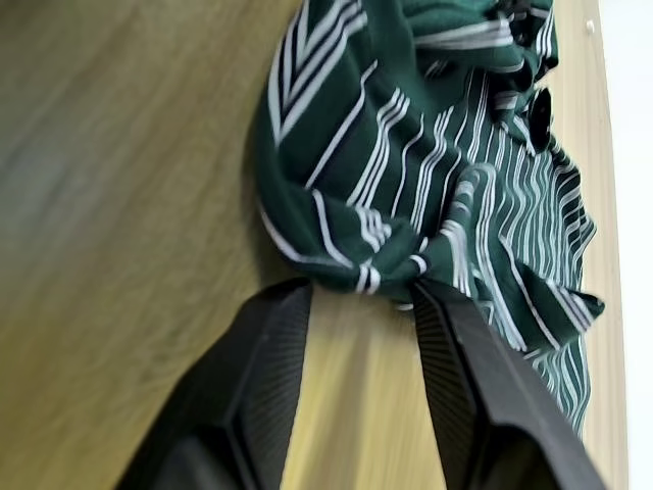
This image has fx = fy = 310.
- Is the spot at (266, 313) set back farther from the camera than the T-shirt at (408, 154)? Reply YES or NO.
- NO
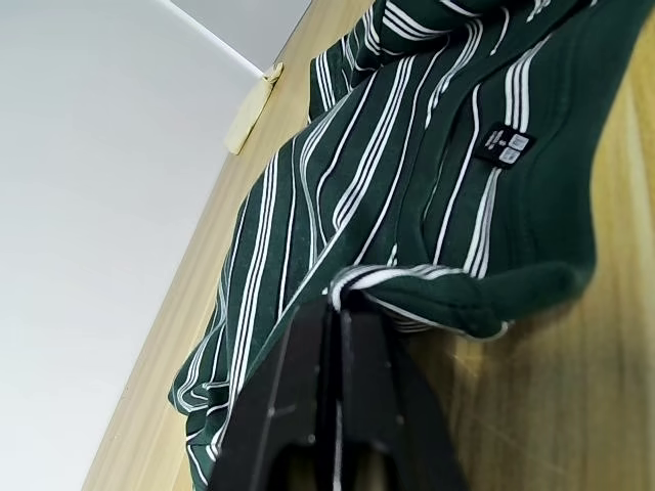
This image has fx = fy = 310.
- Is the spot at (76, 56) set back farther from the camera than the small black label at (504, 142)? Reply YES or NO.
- YES
